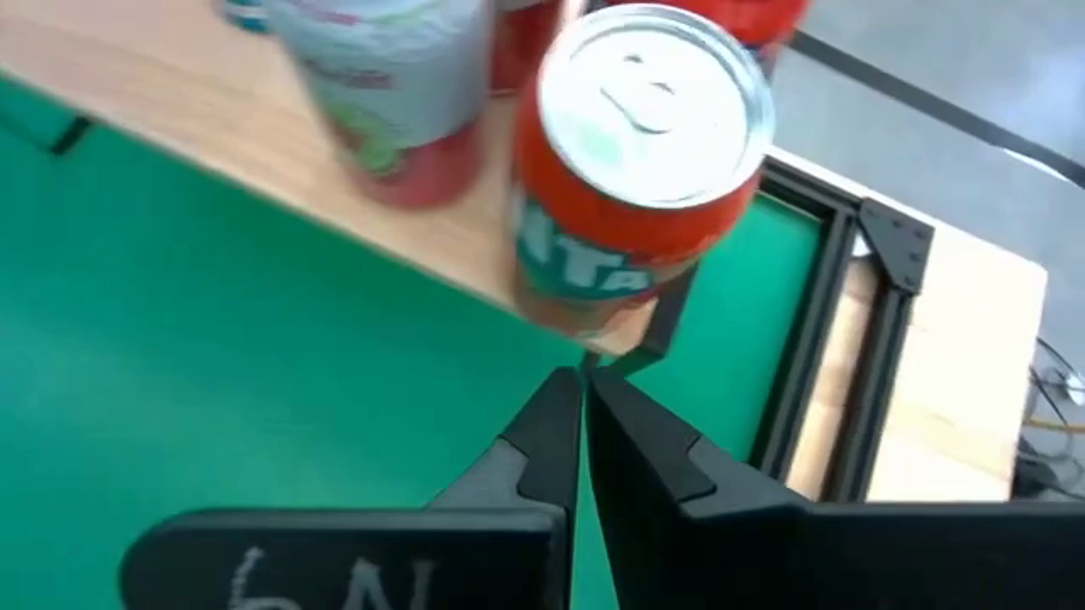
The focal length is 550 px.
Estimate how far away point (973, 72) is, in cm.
159.7
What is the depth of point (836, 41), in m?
1.58
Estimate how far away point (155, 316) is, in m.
0.36
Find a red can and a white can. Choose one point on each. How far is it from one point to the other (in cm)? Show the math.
Red can: at (641, 134), depth ≈ 12.8 cm
White can: at (390, 53), depth ≈ 14.4 cm
Gap in the image plane ≈ 6.8 cm
Depth gap = 14.4 - 12.8 = 1.6 cm
Distance = √(gap in the image plane² + depth gap²) = √(6.8² + 1.6²) = 7.0 cm
